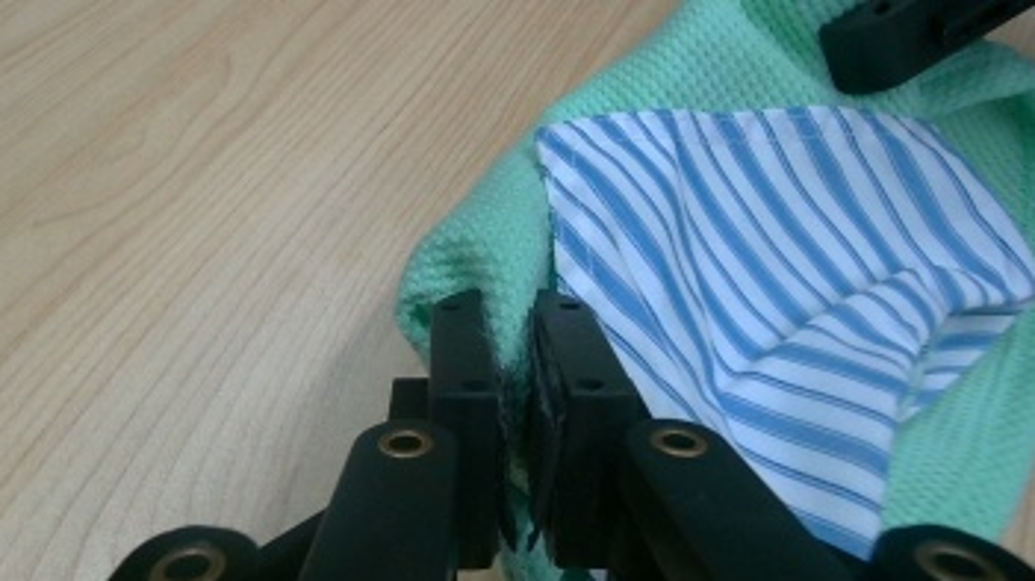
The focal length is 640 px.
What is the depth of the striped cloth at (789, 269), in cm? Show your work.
Real size ≈ 10.5 cm
Edge pixels: (586, 118), (946, 385)
Size in pixels = √((946 − 586)² + (385 − 118)²) = 448 px
Distance from the camera = focal length × real size / size in pixels = 640 × 10.5 / 448 = 15.0 cm
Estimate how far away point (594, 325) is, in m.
0.10
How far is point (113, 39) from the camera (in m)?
0.20
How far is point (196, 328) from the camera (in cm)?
15.7
